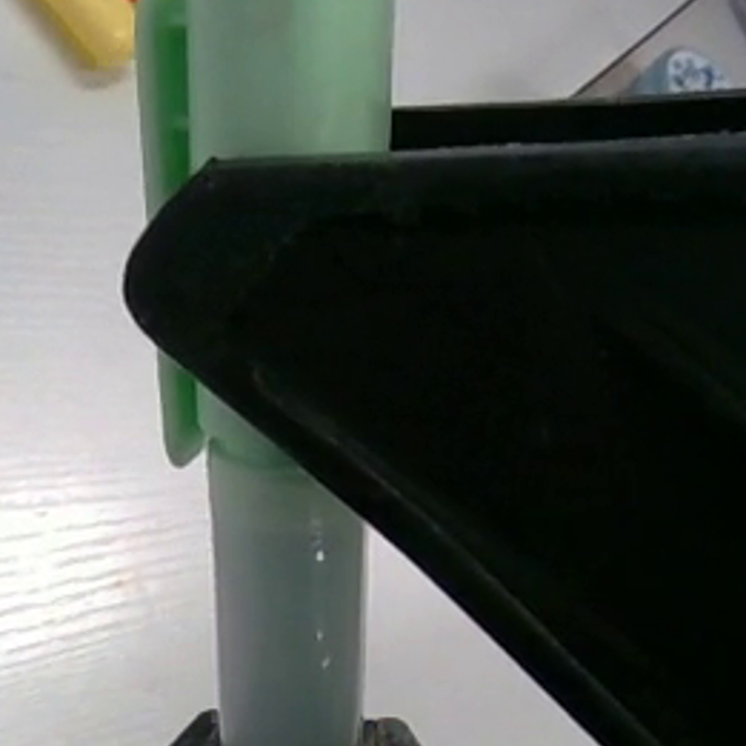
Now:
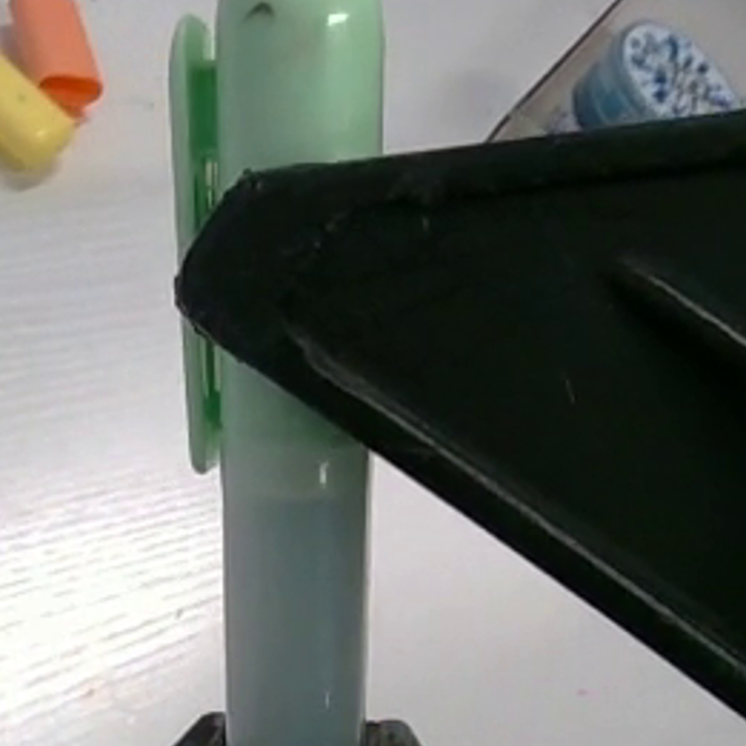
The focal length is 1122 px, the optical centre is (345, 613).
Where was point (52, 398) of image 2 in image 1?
[105, 293]
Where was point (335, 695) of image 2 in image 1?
moved
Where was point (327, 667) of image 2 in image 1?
moved
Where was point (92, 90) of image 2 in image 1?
hidden
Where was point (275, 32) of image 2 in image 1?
moved
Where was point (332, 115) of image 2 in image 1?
moved
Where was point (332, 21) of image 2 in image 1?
moved
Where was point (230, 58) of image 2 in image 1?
moved
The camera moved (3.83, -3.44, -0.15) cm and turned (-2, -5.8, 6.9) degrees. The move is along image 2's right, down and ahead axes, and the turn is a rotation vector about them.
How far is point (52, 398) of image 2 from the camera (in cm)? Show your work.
In image 1: (105, 293)
Lens distortion: small
Corrected for the turn = (105, 293) rotated by (2, 5.8, -6.9) degrees = (181, 281)
Parallax in x = 181 - 52 = 129 px
Pixels from centre = 181 - 345 = -164 px
Depth = (focal length × move right - pixels from centre × move ahead) / parallax = (1122 × 3.83 - (-164) × (-0.15)) / 129 = (4297.26 - 24.6) / 129 = 4272.66 / 129 = 33.1 cm
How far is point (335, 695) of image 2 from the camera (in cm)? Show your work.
In image 1: it moved, so can't triangulate
Depth by eye ≈ 11.0 cm
